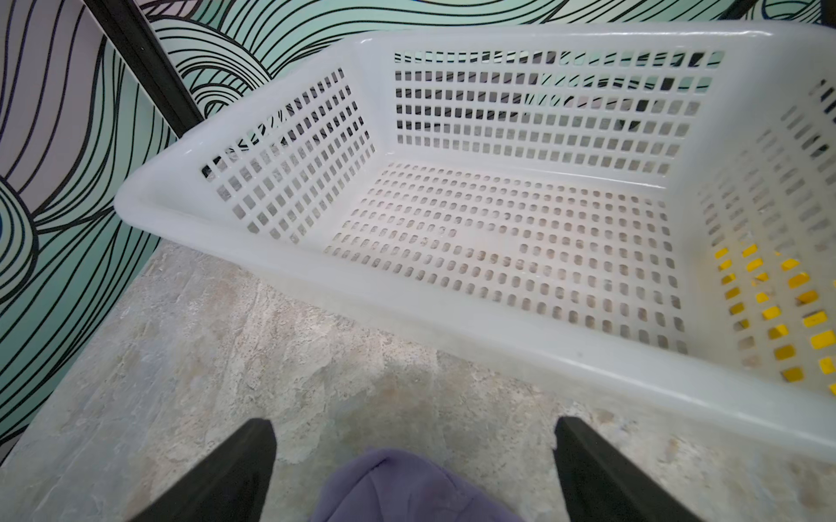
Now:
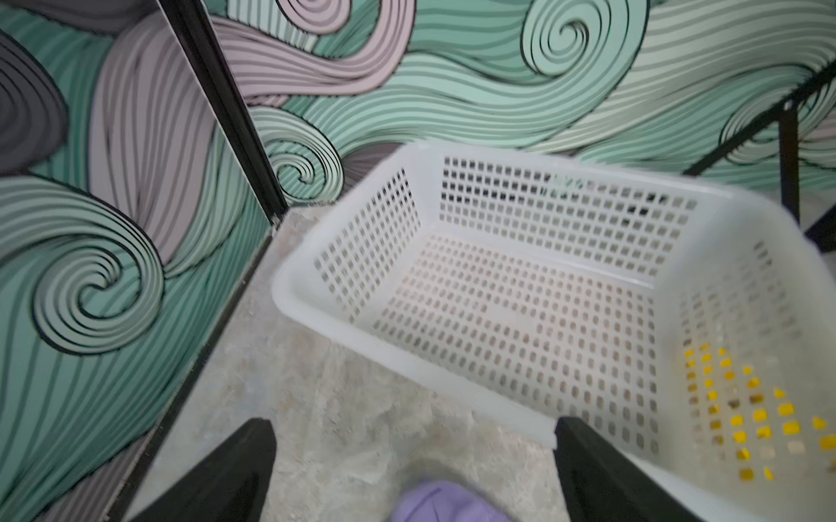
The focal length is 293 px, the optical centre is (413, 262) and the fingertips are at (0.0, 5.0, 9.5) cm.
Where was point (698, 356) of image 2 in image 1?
[736, 251]
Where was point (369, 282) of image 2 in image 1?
[304, 213]
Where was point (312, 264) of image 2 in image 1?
[198, 171]
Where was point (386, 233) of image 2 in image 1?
[324, 152]
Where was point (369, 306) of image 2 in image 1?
[306, 244]
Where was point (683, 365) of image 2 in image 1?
[715, 269]
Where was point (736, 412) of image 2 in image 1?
[809, 309]
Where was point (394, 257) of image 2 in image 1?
[339, 186]
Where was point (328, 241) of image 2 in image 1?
[225, 144]
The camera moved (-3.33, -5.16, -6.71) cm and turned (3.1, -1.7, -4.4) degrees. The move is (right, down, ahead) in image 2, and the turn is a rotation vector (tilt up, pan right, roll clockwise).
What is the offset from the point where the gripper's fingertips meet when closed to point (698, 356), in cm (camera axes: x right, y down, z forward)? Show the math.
Same point in image 1: (736, 251)
Lens distortion: small, but non-square pixels can throw off triangulation
Depth by eye ≈ 23.0 cm
Right of the camera ≈ 22.5 cm
Down from the camera ≈ 6.9 cm
Offset = (right, down, depth) - fingertips = (22.5, 6.9, 23.0) - (0.0, 5.0, 9.5) = (22.5, 1.9, 13.5) cm
Between the fingers? no
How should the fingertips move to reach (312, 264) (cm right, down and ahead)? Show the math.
Same point in image 1: (198, 171)
Lens distortion: small
Corrected for the turn = (198, 171) rotated by (-3.1, 1.7, 4.4) degrees = (221, 175)
Parallax in x = 221 - 312 = -91 px
Pixels from centre = 221 - 413 = -192 px
Depth = (focal length * move right - pixels from centre * move ahead) / parallax = (293 * (-3.33) - (-192) * (-6.71)) / (-91) = (-975.69 - 1288.32) / (-91) = -2264.01 / (-91) = 24.9 cm
Right of the camera = (x - centre x) * depth / focal length = (312 - 413) * 24.9 / 293 = -8.6 cm
Down from the camera = (y - centre y) * depth / focal length = (264 - 262) * 24.9 / 293 = 0.2 cm
Offset = (right, down, depth) - fingertips = (-8.6, 0.2, 24.9) - (0.0, 5.0, 9.5) = (-8.6, -4.8, 15.4) cm
Between the fingers? no
